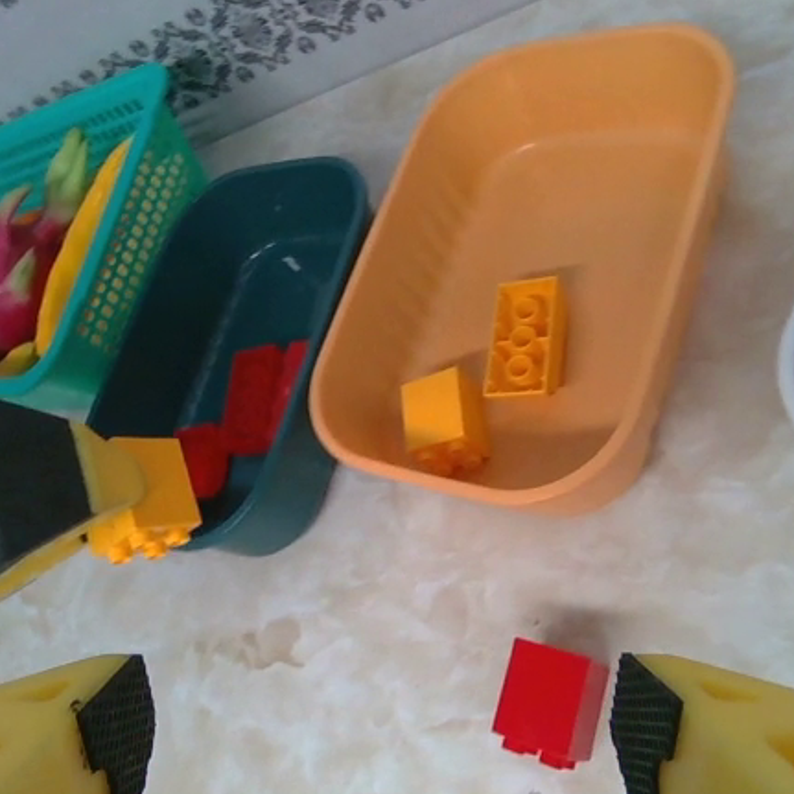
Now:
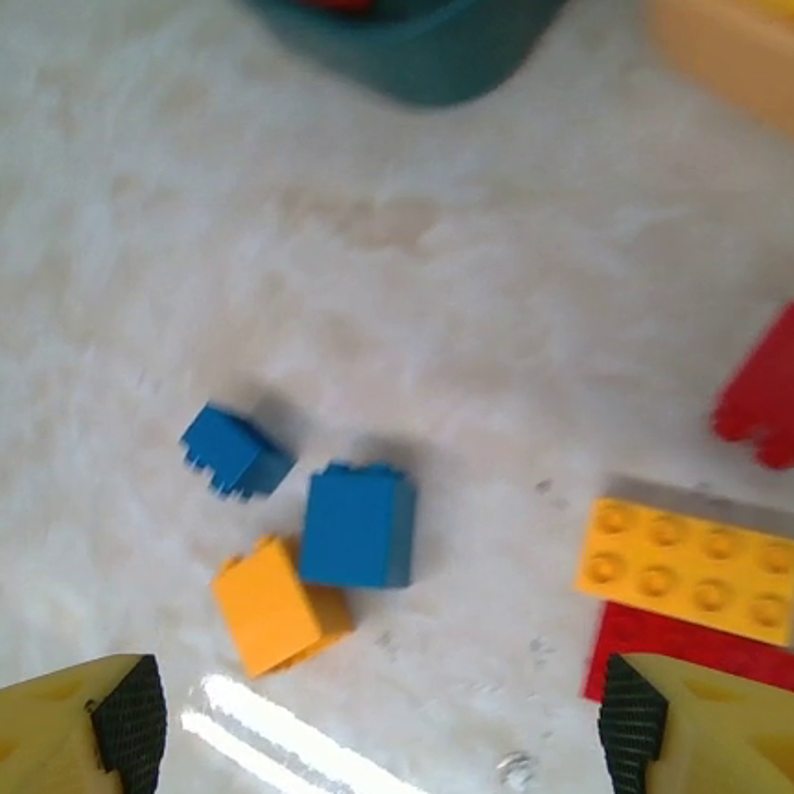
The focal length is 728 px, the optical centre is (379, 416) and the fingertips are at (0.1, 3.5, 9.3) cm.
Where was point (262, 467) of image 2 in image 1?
out of view
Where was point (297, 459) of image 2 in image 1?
out of view
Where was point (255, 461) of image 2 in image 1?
out of view
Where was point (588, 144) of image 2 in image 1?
[383, 543]
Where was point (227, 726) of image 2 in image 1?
out of view
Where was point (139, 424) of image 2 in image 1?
out of view
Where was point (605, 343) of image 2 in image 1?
[433, 696]
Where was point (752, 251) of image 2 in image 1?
[508, 591]
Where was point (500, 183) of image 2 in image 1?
[335, 589]
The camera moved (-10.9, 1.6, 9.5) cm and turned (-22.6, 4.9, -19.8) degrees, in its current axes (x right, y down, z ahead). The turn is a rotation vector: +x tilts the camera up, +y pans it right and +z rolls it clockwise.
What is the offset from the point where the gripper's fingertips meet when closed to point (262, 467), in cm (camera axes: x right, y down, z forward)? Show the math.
Same point in image 1: out of view, so can't triangulate
Depth by eye: about 27.8 cm
Right of the camera = (x - centre x) * depth / focal length = (262 - 379) * 27.8 / 728 = -4.5 cm
Down from the camera = (y - centre y) * depth / focal length = (467 - 416) * 27.8 / 728 = 1.9 cm
From the fingertips = (right, down, depth) - fingertips = (-4.5, 1.9, 27.8) - (0.1, 3.5, 9.3) = (-4.6, -1.6, 18.5) cm
Is that point where the fingertips would close? no
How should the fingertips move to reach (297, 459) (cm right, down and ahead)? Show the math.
Same point in image 1: out of view, so can't triangulate
Depth by eye: about 29.7 cm
Right of the camera = (x - centre x) * depth / focal length = (297 - 379) * 29.7 / 728 = -3.3 cm
Down from the camera = (y - centre y) * depth / focal length = (459 - 416) * 29.7 / 728 = 1.8 cm
From the fingertips = (right, down, depth) - fingertips = (-3.3, 1.8, 29.7) - (0.1, 3.5, 9.3) = (-3.4, -1.7, 20.4) cm
Is that point where the fingertips would close? no
